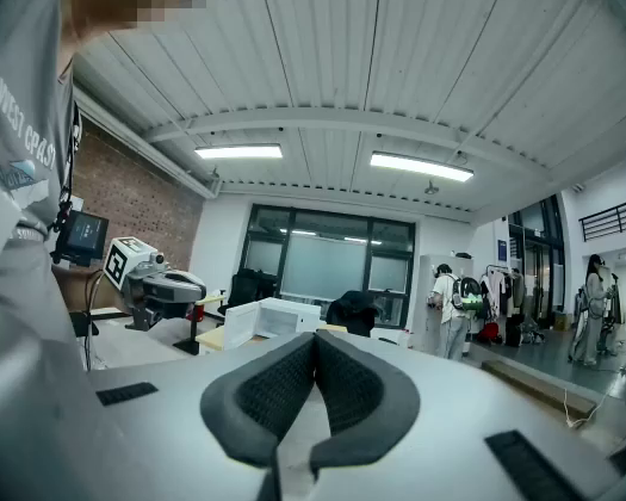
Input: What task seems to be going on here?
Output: Handling a gripper device indoors
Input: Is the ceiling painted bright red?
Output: No, the ceiling is white or pale grey.
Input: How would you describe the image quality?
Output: Wide-angle, distorted and slightly soft
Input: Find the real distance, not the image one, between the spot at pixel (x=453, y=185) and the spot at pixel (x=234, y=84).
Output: Around 3.34m, point to point.
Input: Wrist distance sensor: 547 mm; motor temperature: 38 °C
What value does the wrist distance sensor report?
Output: The wrist distance sensor reports 547 mm.
